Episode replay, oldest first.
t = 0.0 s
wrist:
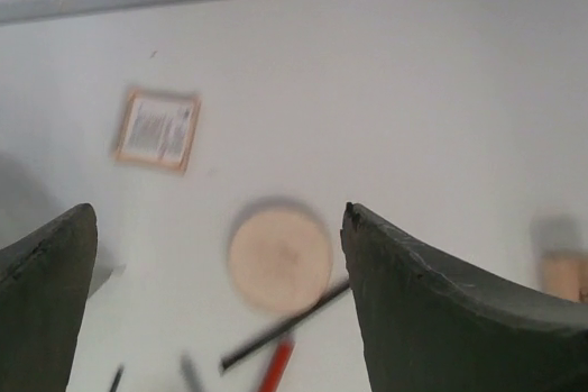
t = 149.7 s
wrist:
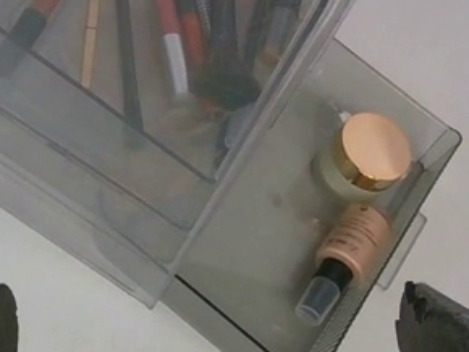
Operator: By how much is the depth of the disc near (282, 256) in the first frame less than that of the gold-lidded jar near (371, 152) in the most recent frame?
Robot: 8.0 cm.
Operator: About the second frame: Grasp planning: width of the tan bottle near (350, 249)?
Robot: 3.4 cm.
